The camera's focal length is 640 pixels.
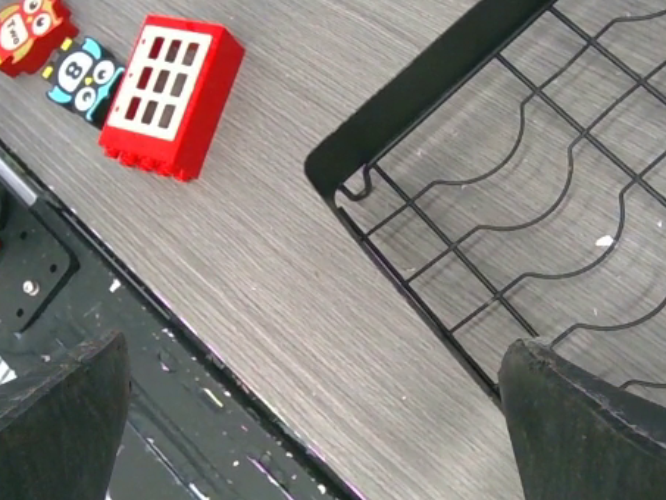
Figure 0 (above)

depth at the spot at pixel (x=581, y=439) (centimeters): 10.4
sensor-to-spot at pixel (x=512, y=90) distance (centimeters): 37.2
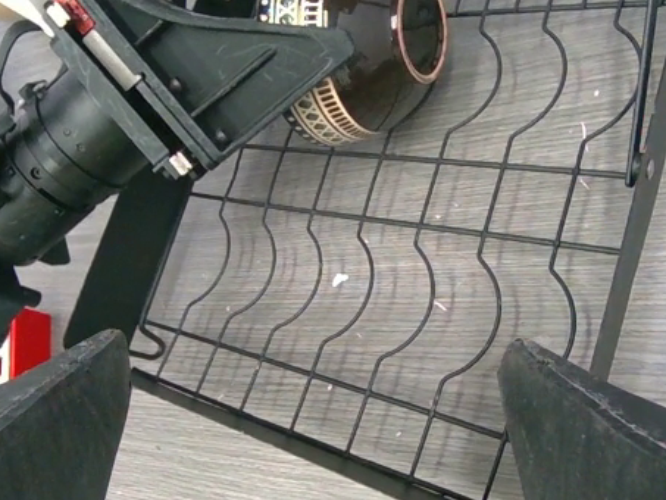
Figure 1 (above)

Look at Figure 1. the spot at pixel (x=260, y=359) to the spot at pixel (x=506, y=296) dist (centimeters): 14.7
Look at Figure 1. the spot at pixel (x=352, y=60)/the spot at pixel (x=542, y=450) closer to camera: spot at pixel (x=542, y=450)
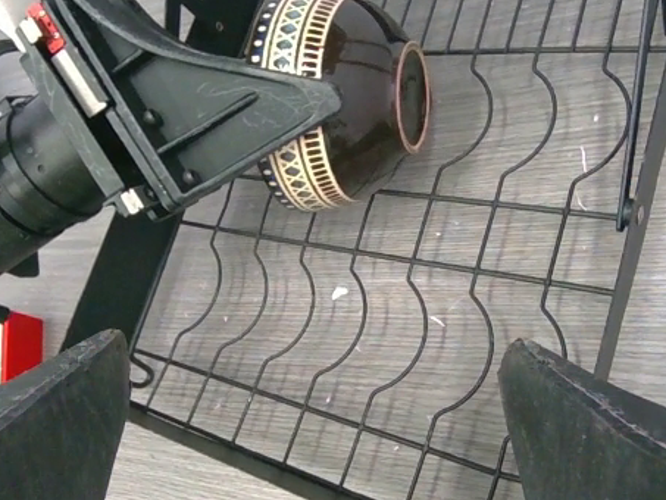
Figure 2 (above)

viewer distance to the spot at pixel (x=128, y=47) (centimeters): 26.7
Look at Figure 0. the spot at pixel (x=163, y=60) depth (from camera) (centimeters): 42.0
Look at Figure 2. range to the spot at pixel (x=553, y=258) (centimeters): 31.7
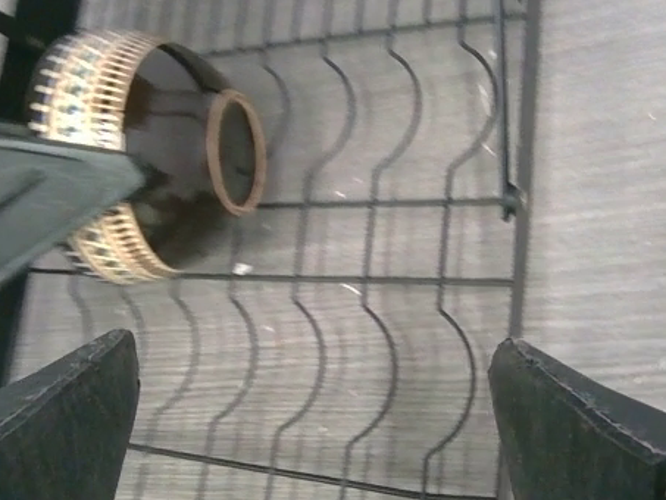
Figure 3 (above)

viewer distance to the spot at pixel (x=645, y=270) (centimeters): 27.1
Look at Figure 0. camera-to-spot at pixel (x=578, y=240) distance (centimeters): 32.4
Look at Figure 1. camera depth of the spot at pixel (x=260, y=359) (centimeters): 37.4
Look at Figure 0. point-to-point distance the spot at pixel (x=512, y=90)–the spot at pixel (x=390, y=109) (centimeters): 8.5
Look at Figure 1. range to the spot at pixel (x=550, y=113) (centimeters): 33.1
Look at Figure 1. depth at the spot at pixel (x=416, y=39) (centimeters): 31.3
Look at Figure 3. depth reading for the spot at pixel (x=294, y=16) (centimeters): 36.5
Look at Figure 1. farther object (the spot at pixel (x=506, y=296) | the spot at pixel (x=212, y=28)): spot at pixel (x=506, y=296)
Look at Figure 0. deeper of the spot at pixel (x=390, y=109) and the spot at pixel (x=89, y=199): spot at pixel (x=89, y=199)
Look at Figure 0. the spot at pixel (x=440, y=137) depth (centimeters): 38.0
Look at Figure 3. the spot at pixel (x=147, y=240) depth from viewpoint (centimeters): 24.6
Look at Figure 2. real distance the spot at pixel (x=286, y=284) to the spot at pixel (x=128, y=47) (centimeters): 17.6
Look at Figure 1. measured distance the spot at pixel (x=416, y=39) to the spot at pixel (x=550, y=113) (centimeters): 8.1
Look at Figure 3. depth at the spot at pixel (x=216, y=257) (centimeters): 34.9
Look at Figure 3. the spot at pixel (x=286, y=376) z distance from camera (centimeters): 31.7
